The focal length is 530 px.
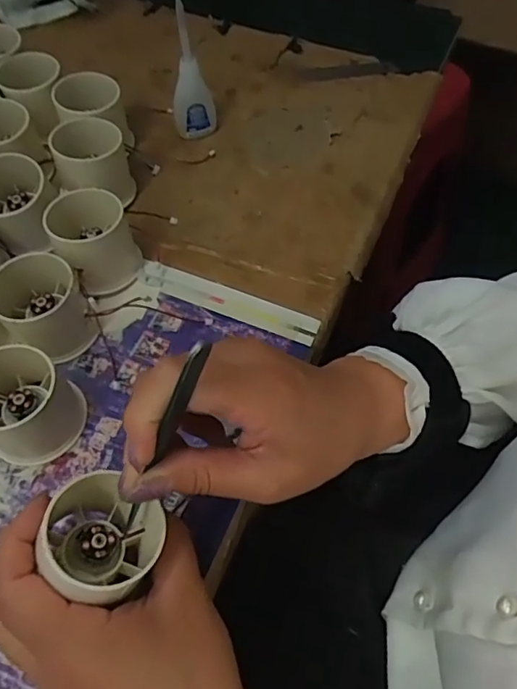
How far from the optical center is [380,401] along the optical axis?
0.839 feet

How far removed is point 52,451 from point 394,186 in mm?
320

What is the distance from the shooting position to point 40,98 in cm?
41.4

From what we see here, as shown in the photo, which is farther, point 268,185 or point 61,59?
point 61,59

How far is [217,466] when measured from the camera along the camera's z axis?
8.88 inches

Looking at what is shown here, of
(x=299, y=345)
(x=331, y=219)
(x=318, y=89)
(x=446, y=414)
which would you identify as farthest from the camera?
(x=318, y=89)

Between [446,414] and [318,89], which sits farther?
[318,89]

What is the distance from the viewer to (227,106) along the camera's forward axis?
47.0 cm

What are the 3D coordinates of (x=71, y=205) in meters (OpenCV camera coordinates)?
(-0.129, -0.096, 0.367)

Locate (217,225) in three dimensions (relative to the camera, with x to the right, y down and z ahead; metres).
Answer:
(-0.031, -0.092, 0.404)

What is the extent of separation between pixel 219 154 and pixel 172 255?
0.367 ft

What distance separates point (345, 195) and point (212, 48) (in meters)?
0.235

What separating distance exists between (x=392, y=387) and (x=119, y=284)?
0.210m

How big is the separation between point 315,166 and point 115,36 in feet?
0.902

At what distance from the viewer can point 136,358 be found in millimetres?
352

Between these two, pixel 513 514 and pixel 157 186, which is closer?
pixel 513 514

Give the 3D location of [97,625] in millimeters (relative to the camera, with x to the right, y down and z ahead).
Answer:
(-64, 113, 221)

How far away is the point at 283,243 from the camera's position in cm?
39.1

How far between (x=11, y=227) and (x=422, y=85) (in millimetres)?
376

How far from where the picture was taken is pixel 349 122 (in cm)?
45.4

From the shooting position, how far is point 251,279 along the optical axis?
377 millimetres

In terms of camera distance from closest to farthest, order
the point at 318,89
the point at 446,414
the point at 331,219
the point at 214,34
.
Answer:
1. the point at 446,414
2. the point at 331,219
3. the point at 318,89
4. the point at 214,34

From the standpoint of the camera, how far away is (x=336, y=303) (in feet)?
1.199
